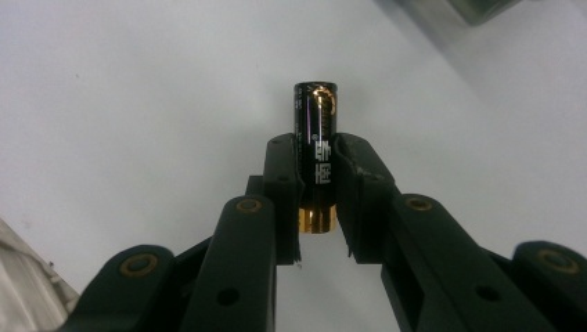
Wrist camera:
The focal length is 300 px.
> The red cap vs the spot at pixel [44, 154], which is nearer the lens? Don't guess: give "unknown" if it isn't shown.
unknown
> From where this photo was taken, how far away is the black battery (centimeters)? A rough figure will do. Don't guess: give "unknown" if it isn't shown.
~9 centimetres
